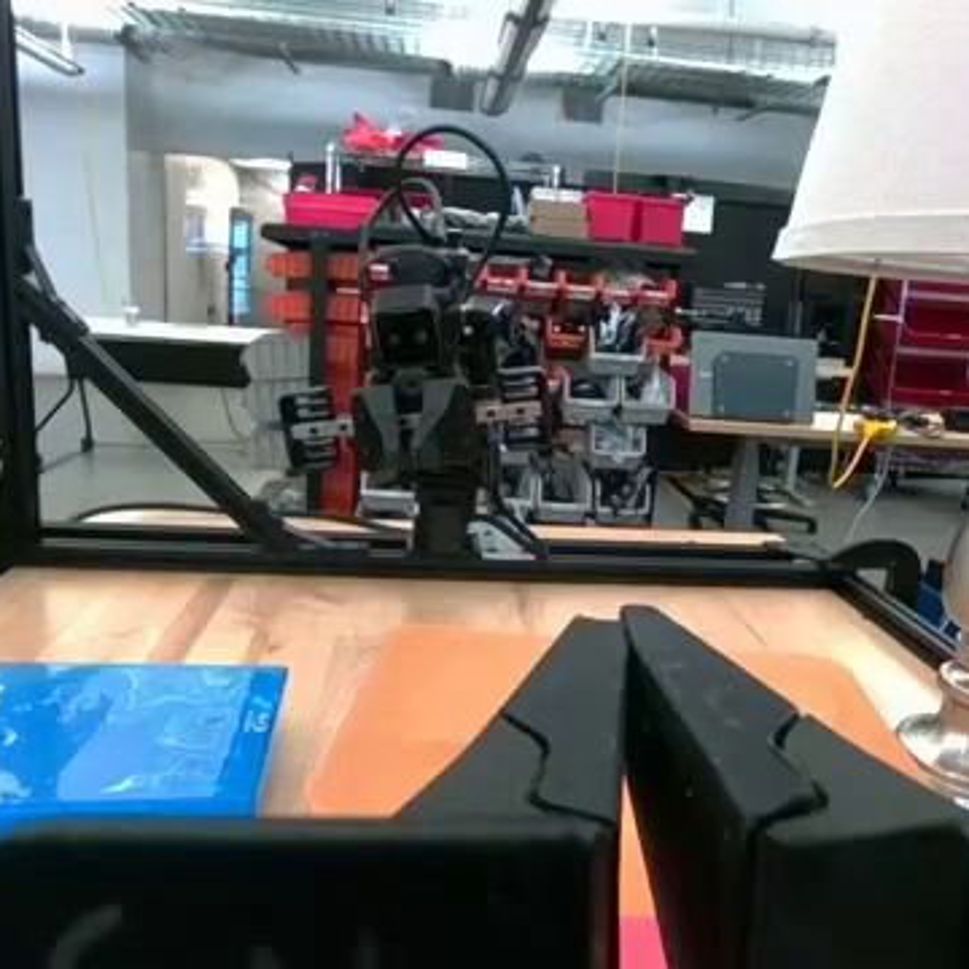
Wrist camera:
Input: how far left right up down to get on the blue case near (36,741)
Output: The lateral and vertical move bringing the gripper in line with the blue case near (36,741) is 23.9 centimetres left and 19.2 centimetres down.
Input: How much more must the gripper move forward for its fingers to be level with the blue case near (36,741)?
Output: Ignoring sideways offset, the blue case near (36,741) is ahead of the fingertips along the tool axis by 23.5 centimetres.
